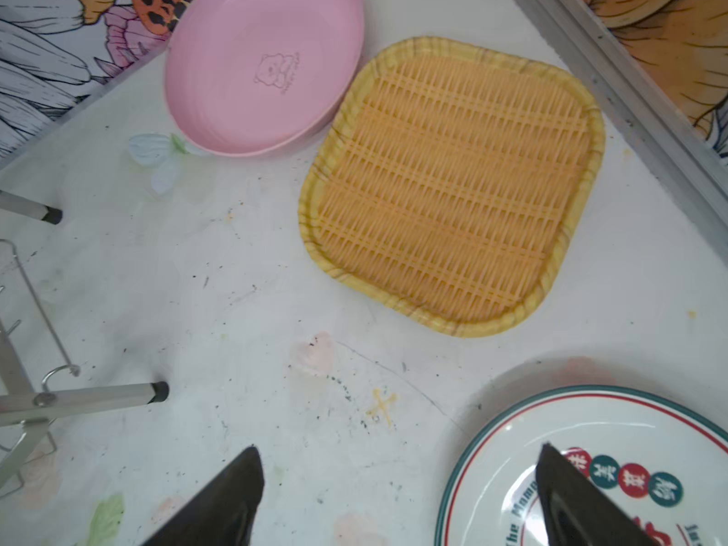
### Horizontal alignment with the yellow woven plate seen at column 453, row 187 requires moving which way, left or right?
right

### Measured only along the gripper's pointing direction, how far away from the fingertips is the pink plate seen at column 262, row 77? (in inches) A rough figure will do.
12

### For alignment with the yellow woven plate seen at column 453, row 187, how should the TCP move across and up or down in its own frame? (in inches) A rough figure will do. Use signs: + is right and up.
2, 2

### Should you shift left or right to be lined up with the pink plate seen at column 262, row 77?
left

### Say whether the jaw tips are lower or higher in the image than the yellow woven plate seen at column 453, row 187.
lower

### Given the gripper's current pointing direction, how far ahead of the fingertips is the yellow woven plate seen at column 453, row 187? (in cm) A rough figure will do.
17

